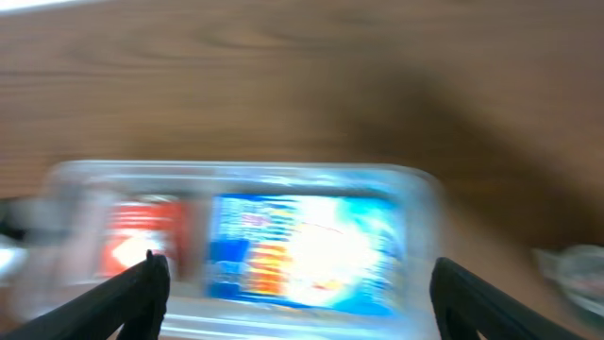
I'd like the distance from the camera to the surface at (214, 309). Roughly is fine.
31 centimeters
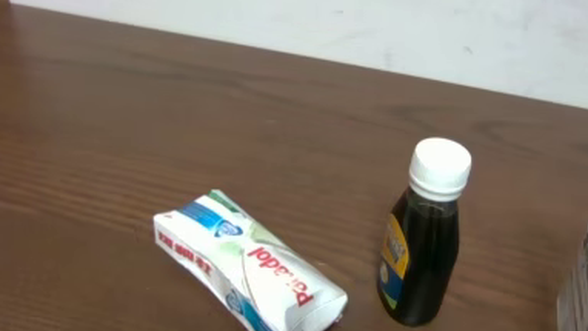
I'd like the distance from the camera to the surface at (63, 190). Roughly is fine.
39 centimeters
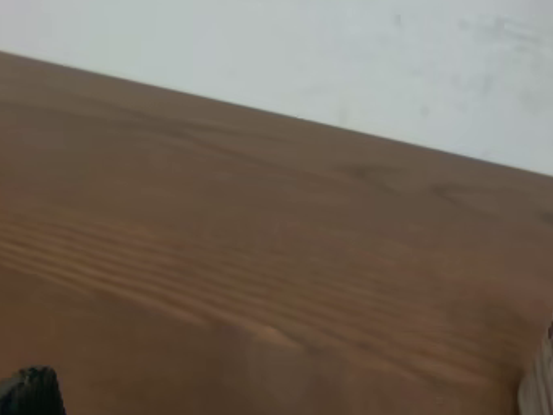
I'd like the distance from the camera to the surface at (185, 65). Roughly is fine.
62 centimeters
